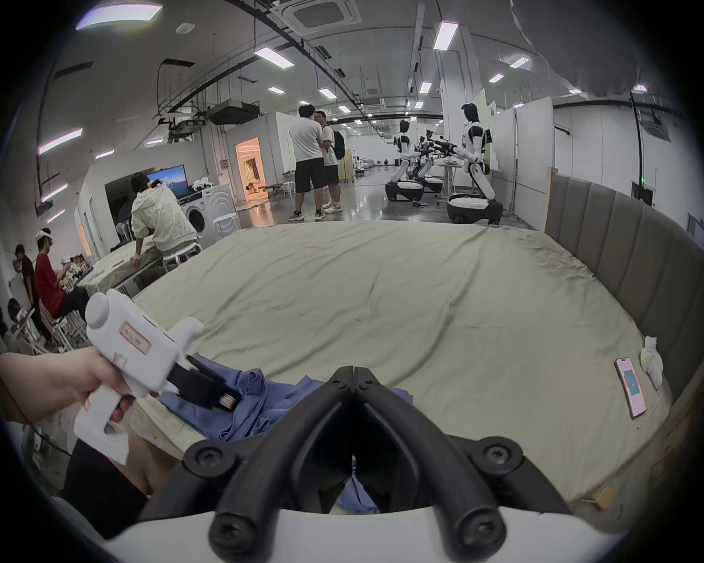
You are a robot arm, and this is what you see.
Determine whether pixel [200, 171] is located at a distance greater than 10 meters from the camera. (Y/N) N
Pixel [312, 154] from the shirt at pixel [246, 404], distance, in meters? 3.01
Along the viewing direction, how far away is the shirt at pixel [246, 404], in meters? 0.25
Say whether pixel [312, 154] sits closer to the lens than pixel [470, 212] does. (Y/N) N
From where the camera sits, does pixel [213, 175] lie nearer than pixel [384, 383]? (Y/N) N
what depth is pixel [484, 365] at
Report lengths in meters. 0.31
What's the depth to pixel [213, 405], in meters? 0.21
how far pixel [384, 383] from pixel [484, 365]
Report lengths in meters. 0.19
